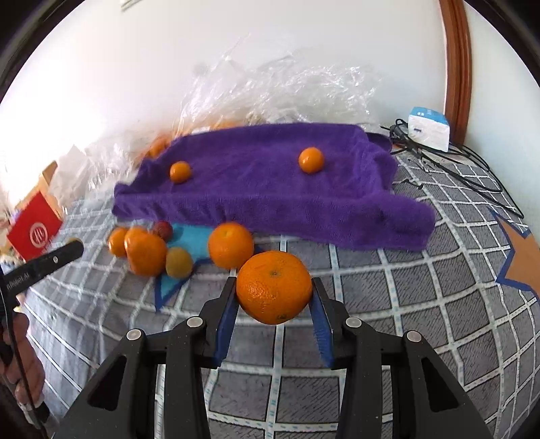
Please report the distance between the lens and the orange at (x=274, y=288).
3.9 in
Please compute the straight-line distance between the purple towel at (x=248, y=179) and the orange at (x=274, y=288).
7.5 in
the orange at (x=274, y=288) broader than 0.6 in
Yes
